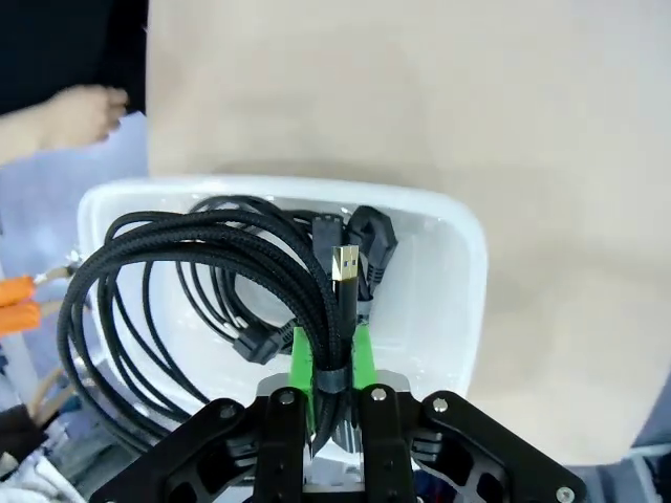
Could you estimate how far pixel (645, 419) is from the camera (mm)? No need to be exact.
Roughly 308 mm.
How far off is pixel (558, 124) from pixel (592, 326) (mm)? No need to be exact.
Roughly 190 mm.
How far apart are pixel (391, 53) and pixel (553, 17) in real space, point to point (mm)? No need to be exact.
Roughly 145 mm.
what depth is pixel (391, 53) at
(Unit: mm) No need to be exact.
Roughly 282 mm.
